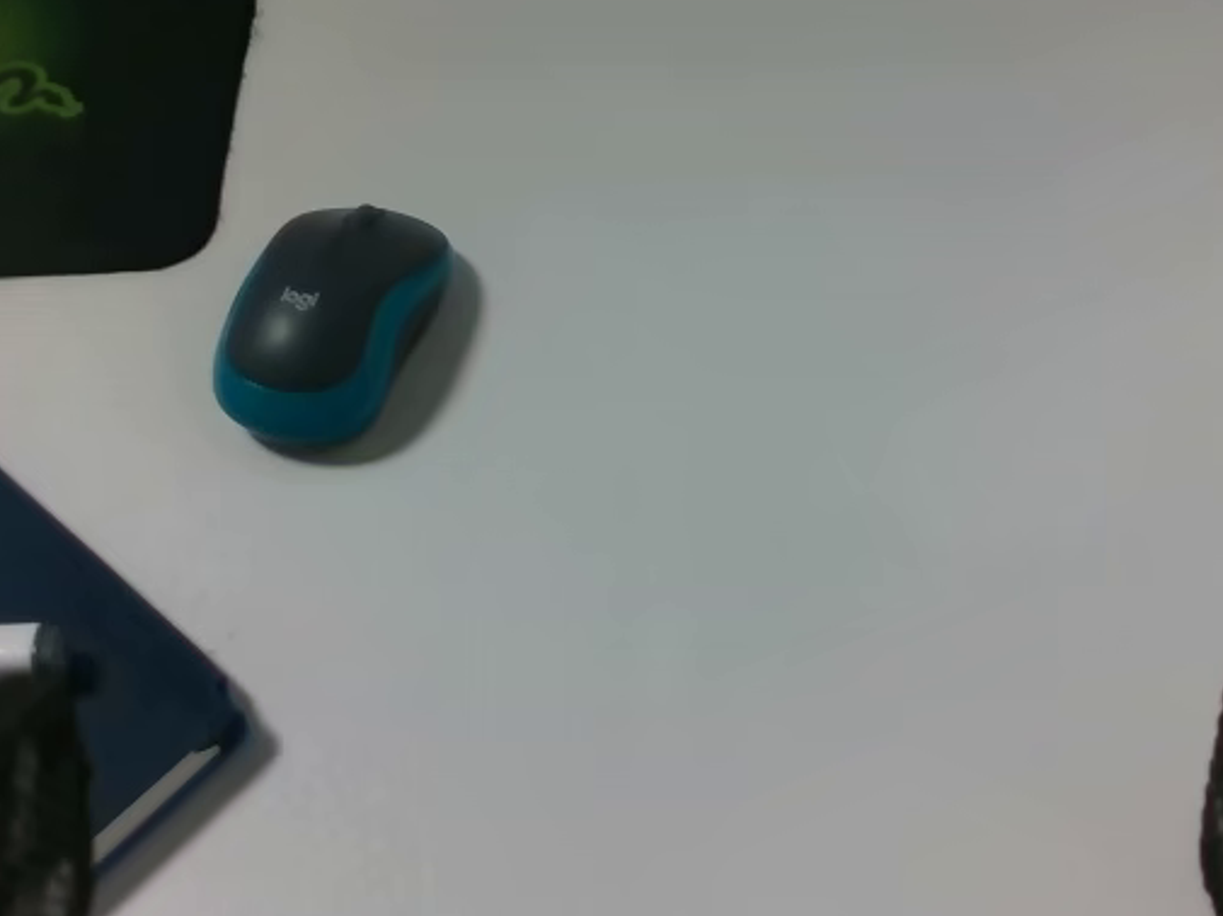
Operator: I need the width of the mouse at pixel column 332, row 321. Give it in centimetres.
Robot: about 5.4 centimetres
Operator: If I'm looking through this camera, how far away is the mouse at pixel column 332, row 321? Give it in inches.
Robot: about 17.0 inches
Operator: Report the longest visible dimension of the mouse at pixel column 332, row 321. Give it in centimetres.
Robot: about 8.4 centimetres
